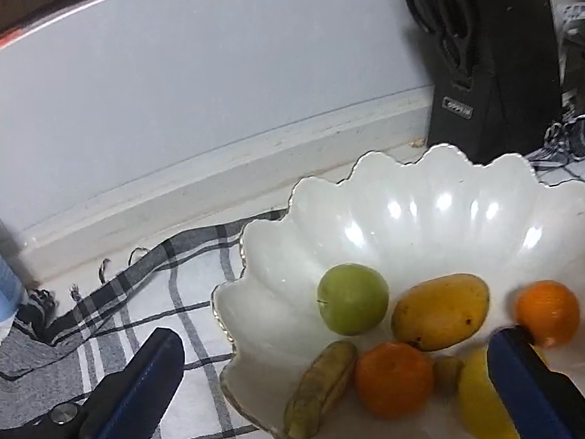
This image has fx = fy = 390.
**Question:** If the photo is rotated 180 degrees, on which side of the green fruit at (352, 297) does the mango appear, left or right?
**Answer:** left

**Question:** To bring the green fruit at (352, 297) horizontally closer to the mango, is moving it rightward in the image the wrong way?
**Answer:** no

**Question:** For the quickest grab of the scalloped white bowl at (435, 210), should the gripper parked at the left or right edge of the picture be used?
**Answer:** right

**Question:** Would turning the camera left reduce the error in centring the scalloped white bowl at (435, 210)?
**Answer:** no

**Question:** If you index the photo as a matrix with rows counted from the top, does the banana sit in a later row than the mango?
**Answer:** yes

